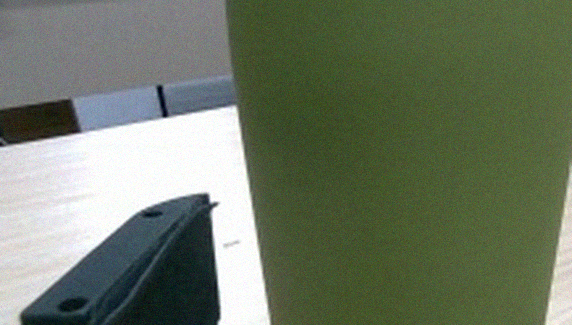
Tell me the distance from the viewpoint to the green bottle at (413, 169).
It's about 9.2 cm away.
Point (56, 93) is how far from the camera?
Close to 157.5 cm.
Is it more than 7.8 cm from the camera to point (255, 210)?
Yes
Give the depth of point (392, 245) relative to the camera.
It's 9.9 cm away.
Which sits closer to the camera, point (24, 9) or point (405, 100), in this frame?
Point (405, 100).
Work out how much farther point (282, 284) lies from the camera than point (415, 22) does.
3.6 cm farther.
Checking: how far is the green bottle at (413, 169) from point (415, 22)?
It comes to 2.4 cm.
